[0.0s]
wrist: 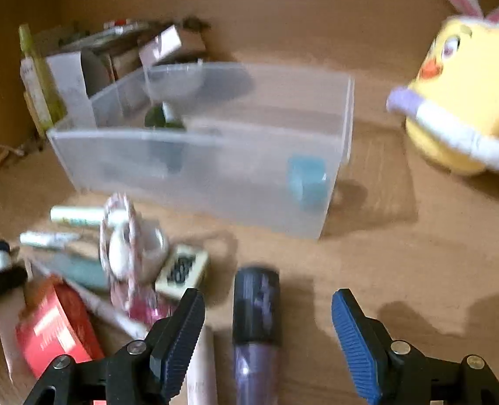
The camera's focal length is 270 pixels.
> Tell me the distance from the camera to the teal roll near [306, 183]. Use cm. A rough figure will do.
About 15 cm
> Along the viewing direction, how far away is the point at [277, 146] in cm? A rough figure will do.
About 14 cm
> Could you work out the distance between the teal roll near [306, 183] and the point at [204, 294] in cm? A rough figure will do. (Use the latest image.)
About 9 cm
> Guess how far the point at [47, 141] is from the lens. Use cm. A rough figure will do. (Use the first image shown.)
About 37 cm
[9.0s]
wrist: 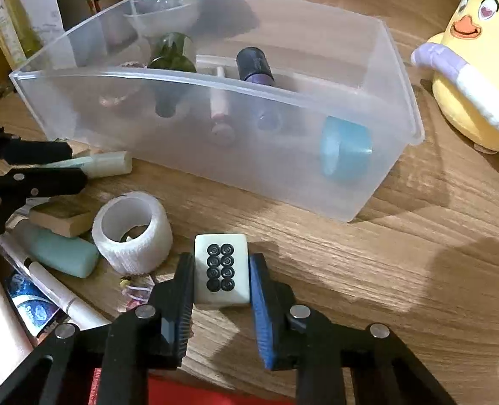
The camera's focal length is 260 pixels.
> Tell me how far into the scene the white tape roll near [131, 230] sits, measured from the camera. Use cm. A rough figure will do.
About 14 cm
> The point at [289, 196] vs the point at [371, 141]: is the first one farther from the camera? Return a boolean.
True
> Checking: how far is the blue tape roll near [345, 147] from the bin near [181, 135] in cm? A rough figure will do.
About 8 cm
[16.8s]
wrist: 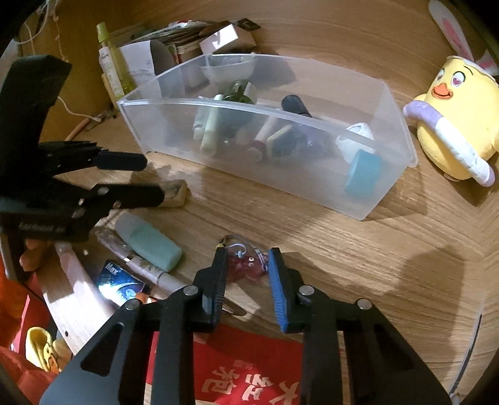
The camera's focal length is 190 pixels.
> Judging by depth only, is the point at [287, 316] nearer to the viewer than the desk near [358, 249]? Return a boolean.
True
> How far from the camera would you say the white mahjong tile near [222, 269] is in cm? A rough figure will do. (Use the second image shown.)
About 11 cm
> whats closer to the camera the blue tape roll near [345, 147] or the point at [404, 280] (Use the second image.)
The blue tape roll near [345, 147]
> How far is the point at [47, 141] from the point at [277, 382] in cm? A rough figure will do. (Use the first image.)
About 49 cm
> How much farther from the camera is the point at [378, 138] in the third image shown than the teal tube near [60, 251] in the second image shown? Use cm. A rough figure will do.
3 cm
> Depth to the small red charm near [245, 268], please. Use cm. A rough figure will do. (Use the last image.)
About 12 cm
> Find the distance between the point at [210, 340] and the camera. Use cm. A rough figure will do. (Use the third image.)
About 9 cm
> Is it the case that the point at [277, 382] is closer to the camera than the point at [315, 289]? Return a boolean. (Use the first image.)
True
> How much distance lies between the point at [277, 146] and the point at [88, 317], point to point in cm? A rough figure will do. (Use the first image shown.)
About 15 cm
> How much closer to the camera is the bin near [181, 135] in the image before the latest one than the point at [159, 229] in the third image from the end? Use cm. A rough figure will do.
4 cm
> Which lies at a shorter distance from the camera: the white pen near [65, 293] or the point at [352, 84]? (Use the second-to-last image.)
The white pen near [65, 293]
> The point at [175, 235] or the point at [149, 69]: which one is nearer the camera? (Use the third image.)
The point at [175, 235]
